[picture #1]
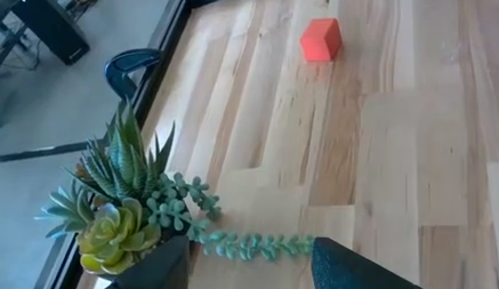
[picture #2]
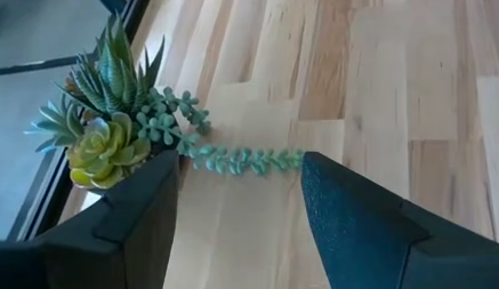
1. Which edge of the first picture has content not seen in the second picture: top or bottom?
Top.
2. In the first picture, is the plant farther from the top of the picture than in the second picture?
Yes.
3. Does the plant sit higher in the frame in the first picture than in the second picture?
No.
